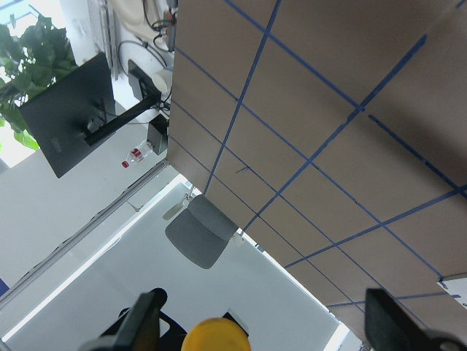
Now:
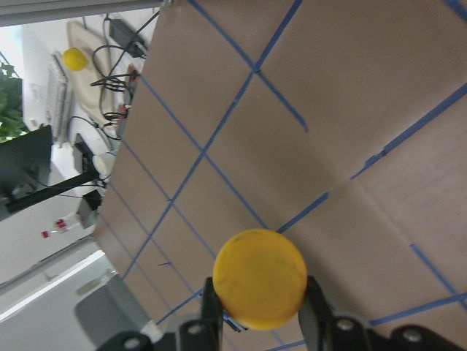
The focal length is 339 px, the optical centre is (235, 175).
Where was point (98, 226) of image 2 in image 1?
[171, 148]
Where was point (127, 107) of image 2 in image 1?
[173, 12]
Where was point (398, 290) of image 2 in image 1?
out of view
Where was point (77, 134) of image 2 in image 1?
[129, 61]
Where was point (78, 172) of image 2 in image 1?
[139, 100]
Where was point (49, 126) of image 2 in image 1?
[103, 53]
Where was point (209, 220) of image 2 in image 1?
[282, 110]
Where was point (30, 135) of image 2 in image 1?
[88, 64]
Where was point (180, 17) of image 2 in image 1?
out of view
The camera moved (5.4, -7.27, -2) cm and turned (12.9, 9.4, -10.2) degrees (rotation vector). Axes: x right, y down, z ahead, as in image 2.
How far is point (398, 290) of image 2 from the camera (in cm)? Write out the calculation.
Match in image 1: out of view, so can't triangulate
Depth by eye ≈ 57.6 cm
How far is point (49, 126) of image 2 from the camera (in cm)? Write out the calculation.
Match in image 1: (103, 53)
Lens distortion: small
Without the rotation = (103, 53) rotated by (-12.9, -9.4, 10.2) degrees = (63, 102)
Parallax in y = 102 - 126 = -24 px
Pixels from centre = 102 - 175 = -73 px
Depth = (focal length · move down - pixels from centre · move ahead) / parallax = (339 · (-7.27) - (-73) · (-2)) / (-24) = (-2464.53 - 146) / (-24) = -2610.53 / (-24) = 108.8 cm
